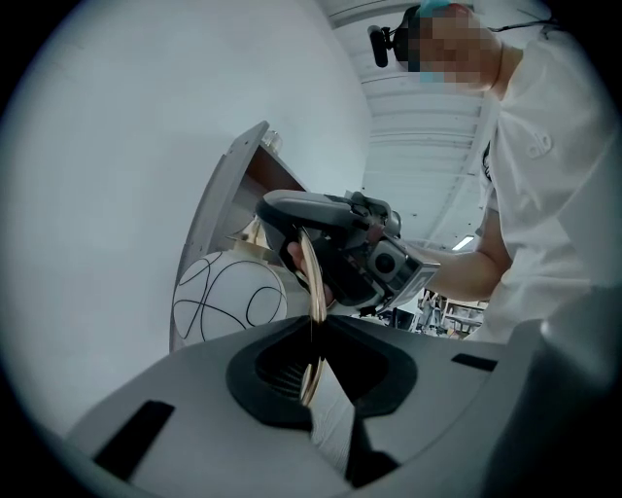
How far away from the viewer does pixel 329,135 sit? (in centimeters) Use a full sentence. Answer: Pixel 329,135 is at a depth of 68 cm.
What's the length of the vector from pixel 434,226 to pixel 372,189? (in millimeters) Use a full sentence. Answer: The actual distance between pixel 434,226 and pixel 372,189 is close to 2095 mm.
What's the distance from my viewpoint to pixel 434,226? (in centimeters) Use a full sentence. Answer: The camera sees pixel 434,226 at a depth of 319 cm.
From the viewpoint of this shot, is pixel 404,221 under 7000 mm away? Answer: Yes
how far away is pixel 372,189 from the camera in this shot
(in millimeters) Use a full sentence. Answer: Relative to the camera, pixel 372,189 sits at a depth of 2823 mm.
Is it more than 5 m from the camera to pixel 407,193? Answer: No
